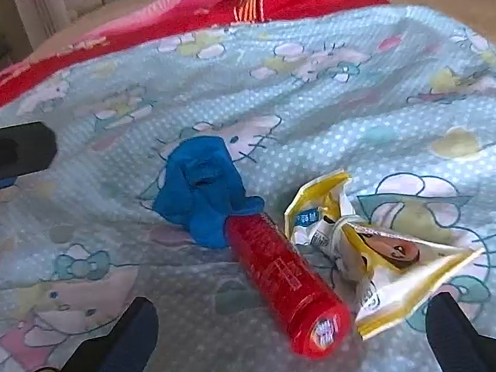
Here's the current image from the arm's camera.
Q: Direction in the image for moving the red cylindrical wrapper tube to the crumpled blue glove? Answer up or down.
A: up
Q: For reaching the crumpled yellow-and-white snack wrapper, does the crumpled blue glove go up or down in the picture?
A: down
Q: Does the red cylindrical wrapper tube measure under 70 mm across? Yes or no?
A: yes
Q: Getting the crumpled yellow-and-white snack wrapper to the red cylindrical wrapper tube means moving it which way on screen, right or left?
A: left
